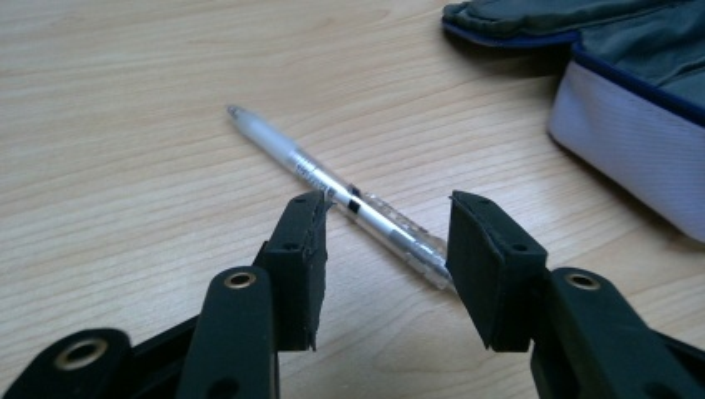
deeper of the spot at pixel x=579, y=281 and the pen at x=333, y=188: the pen at x=333, y=188
3D distance between the spot at pixel x=145, y=206 and the pen at x=333, y=188: 0.083 m
spatial distance the spot at pixel x=504, y=112 to the spot at pixel x=654, y=258: 0.096 m
camera-to-spot at pixel x=504, y=112 distance: 0.196 m
camera-to-spot at pixel x=521, y=120 distance: 0.192 m
the spot at pixel x=145, y=206 z-depth: 0.156 m
camera-to-spot at pixel x=654, y=258 distance: 0.143 m
